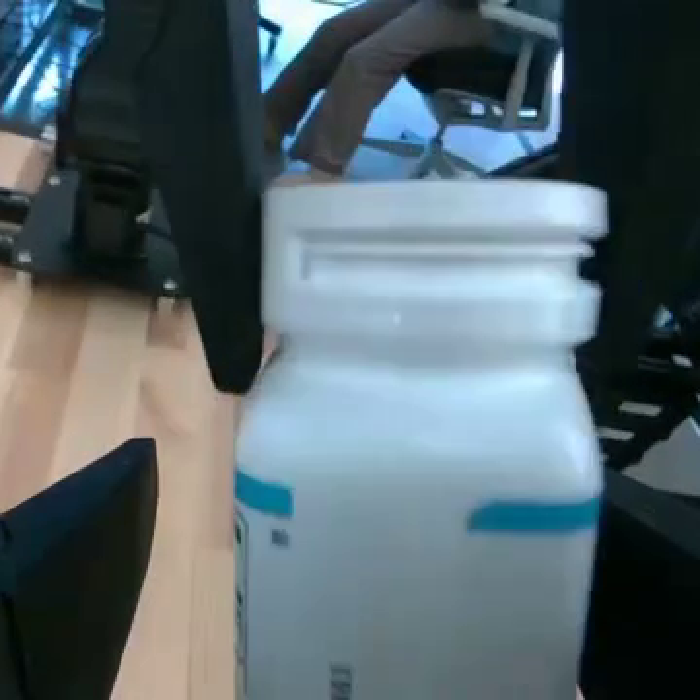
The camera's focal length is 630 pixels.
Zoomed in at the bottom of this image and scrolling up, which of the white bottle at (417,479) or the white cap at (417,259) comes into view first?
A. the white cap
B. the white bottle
B
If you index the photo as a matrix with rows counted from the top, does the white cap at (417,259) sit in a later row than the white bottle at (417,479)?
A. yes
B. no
B
